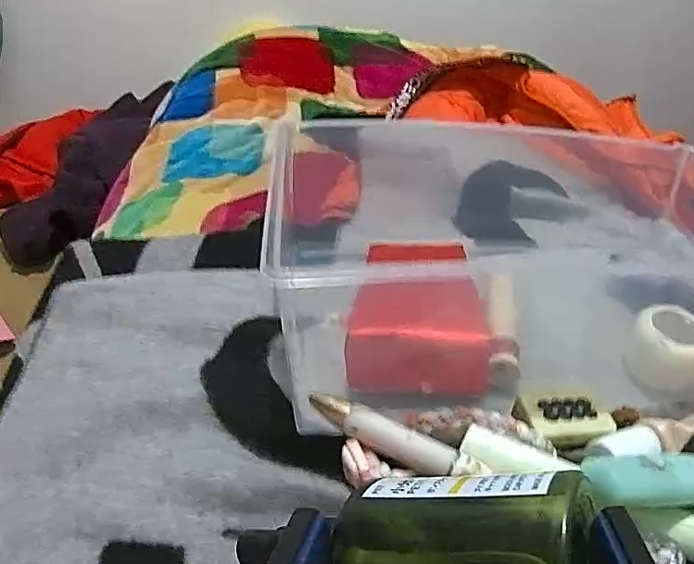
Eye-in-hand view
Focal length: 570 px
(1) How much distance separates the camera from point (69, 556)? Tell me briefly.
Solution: 160 millimetres from the camera.
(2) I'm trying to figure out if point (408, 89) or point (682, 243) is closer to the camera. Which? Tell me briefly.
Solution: Point (682, 243), I think.
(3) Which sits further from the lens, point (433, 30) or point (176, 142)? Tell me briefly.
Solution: Point (433, 30) is further away.
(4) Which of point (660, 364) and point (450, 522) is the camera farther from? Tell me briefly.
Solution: Point (660, 364) is the farther one.
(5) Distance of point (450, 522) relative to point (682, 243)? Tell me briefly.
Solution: Close to 307 millimetres.
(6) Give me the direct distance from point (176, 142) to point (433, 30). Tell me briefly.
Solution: Somewhere around 1252 millimetres.
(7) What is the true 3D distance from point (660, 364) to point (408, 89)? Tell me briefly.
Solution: About 548 millimetres, straight-line.
